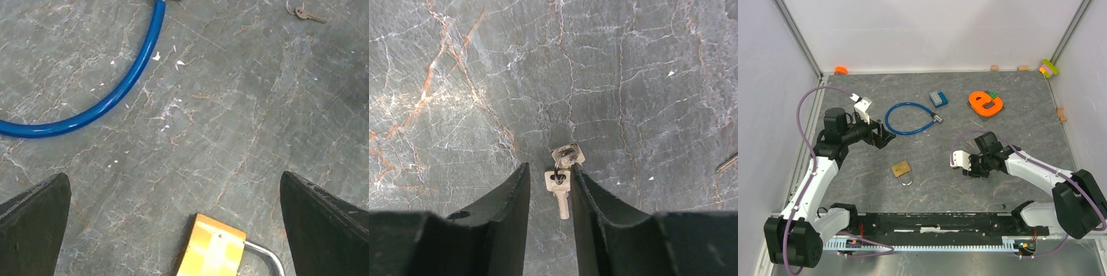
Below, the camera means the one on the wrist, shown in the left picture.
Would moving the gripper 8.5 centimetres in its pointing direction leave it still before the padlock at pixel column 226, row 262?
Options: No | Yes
No
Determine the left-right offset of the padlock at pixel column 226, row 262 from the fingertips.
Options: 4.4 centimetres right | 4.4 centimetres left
4.4 centimetres right
